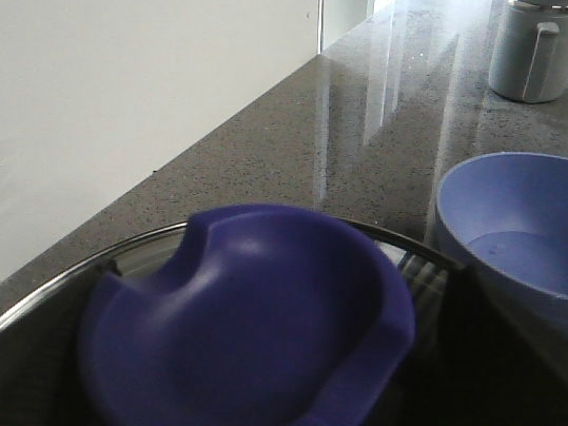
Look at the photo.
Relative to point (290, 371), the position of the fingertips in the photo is higher.
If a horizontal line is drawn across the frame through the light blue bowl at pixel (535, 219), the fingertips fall below it.
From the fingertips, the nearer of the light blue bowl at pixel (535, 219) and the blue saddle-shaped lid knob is the blue saddle-shaped lid knob.
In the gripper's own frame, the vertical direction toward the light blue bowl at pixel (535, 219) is down.
